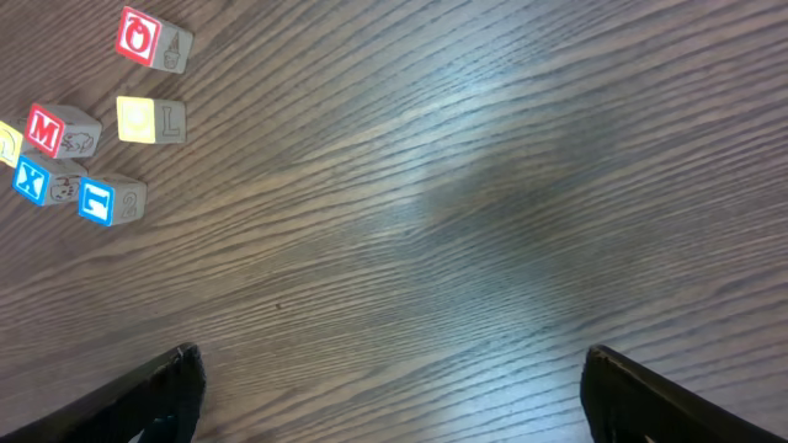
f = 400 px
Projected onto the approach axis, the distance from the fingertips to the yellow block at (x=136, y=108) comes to 20.0 centimeters.
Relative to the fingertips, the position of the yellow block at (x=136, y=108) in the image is higher.
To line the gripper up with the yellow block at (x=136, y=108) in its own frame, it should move 17.2 centimeters to the left and 2.8 centimeters up.
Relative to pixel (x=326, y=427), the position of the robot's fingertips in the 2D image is higher.
